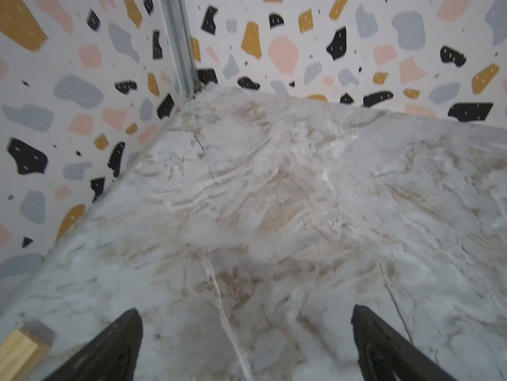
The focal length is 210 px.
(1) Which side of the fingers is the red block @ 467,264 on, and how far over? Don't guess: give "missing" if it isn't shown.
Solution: missing
